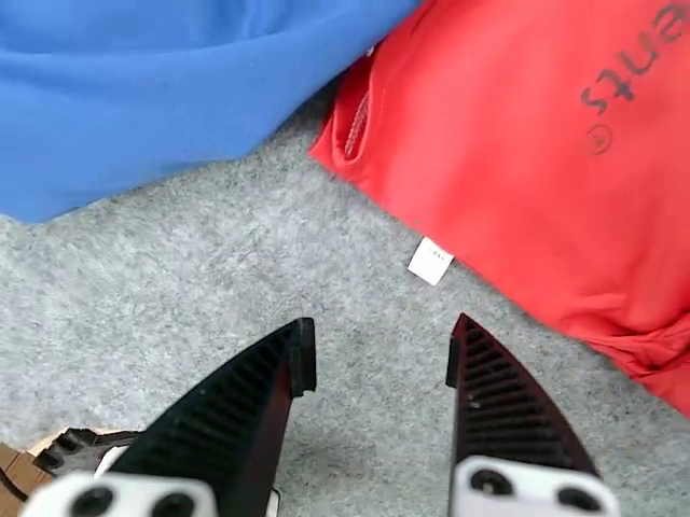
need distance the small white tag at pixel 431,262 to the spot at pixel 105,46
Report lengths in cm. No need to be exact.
15
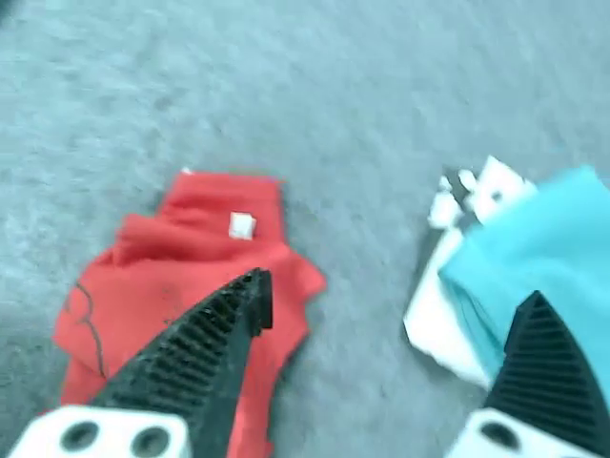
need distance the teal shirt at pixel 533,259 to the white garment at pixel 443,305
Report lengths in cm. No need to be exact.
6
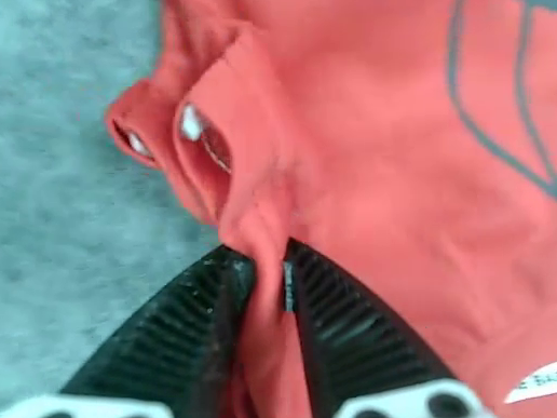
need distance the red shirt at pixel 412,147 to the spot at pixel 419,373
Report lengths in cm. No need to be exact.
7
